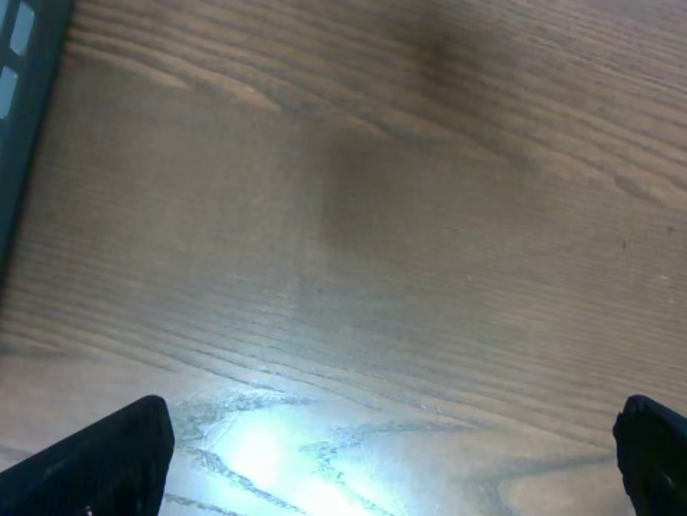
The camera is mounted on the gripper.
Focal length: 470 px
In this image, the depth of the spot at pixel (198,115) is roughly thirteen inches.
The distance between the lens and the spot at pixel (15,162) is eleven inches.
The distance from the camera to the spot at pixel (421,102) is thirteen inches.
The camera depth at the spot at pixel (262,59) is thirteen inches.
The spot at pixel (452,343) appears at a camera distance of twelve inches.
